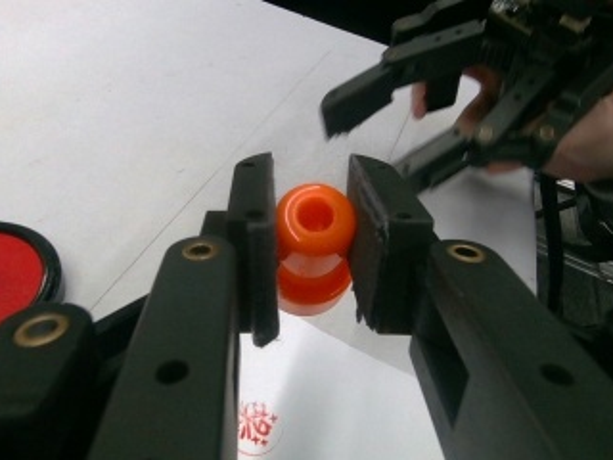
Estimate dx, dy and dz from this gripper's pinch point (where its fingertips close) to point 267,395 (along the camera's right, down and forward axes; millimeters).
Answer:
(-14, 73, 62)

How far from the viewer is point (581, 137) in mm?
211

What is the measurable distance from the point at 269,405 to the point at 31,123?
217 mm

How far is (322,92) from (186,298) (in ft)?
1.01

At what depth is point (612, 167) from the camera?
0.23m

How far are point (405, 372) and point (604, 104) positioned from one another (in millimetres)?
160

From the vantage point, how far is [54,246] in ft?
0.63

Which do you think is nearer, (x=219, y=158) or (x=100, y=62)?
(x=219, y=158)

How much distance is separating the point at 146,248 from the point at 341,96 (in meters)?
0.12

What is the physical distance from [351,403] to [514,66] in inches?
6.77

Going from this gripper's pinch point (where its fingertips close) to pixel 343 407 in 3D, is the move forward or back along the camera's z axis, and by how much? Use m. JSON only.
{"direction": "forward", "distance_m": 0.067}

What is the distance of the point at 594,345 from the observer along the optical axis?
6.7 centimetres

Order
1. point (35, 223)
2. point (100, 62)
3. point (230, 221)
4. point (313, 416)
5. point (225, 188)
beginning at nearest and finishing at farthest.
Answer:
1. point (230, 221)
2. point (313, 416)
3. point (35, 223)
4. point (225, 188)
5. point (100, 62)

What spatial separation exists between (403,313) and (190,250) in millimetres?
46

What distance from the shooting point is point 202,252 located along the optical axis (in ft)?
0.25

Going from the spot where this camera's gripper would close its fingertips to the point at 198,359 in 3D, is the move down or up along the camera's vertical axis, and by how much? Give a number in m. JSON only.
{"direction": "down", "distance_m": 0.021}

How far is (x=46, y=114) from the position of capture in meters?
0.25

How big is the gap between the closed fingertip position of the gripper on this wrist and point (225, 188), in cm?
14.6

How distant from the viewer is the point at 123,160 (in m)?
0.24

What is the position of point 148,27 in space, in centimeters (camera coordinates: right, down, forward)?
(-13.8, -17.6, 35.3)

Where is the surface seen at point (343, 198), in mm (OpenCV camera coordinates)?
(9, -8, 103)

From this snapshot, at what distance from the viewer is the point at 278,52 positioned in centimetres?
37.6

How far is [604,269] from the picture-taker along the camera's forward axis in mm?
1371

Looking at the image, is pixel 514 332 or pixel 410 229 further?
pixel 410 229

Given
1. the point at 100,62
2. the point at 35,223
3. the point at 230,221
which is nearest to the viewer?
the point at 230,221

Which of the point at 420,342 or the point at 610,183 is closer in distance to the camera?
the point at 420,342

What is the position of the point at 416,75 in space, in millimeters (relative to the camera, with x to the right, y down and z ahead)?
(56, -79, 216)
